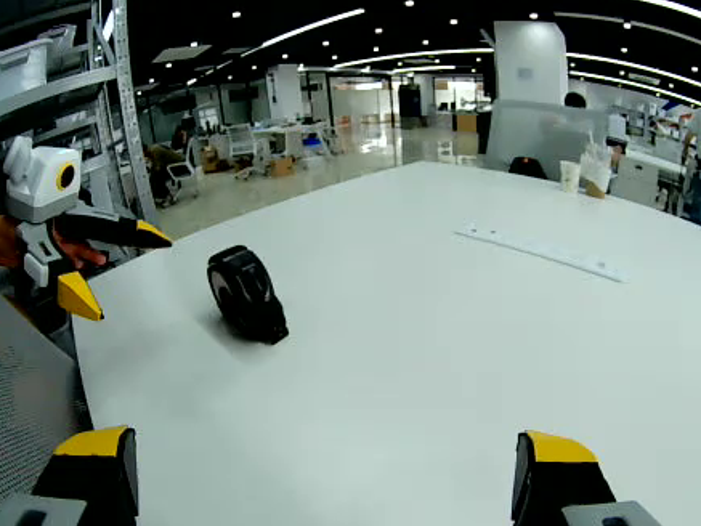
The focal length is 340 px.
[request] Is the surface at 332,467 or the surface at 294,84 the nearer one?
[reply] the surface at 332,467
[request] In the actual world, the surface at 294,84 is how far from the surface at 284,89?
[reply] ~186 mm
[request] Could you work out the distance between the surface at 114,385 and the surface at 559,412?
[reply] ~410 mm
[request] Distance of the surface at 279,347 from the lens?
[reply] ~316 mm
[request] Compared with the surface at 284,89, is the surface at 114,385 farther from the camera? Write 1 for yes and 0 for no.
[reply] 0
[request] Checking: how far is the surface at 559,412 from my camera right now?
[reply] ~217 mm
